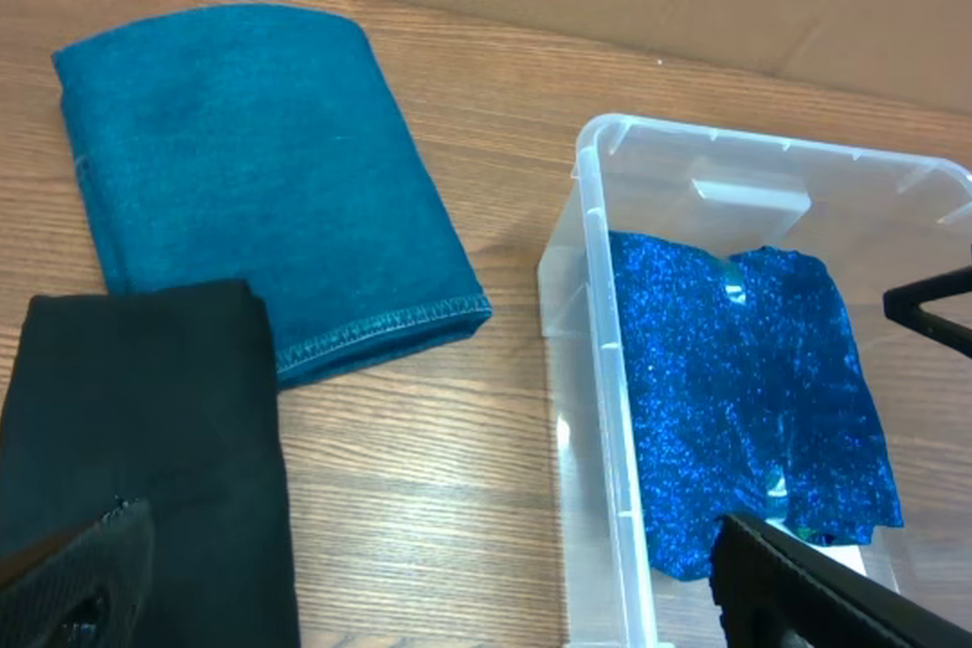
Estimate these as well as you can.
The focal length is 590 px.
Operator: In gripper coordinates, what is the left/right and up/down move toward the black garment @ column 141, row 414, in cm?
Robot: It's 14.9 cm to the left and 10.3 cm down in the gripper's frame.
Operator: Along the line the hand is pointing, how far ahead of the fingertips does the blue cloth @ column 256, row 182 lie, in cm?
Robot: I'd say 32.0 cm.
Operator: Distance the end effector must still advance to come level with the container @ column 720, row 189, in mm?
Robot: 321 mm or so.
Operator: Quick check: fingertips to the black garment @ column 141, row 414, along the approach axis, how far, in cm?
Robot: 18.0 cm.
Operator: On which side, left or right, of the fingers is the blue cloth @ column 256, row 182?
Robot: Left.
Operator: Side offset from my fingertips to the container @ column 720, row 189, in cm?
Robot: It's 19.6 cm to the right.
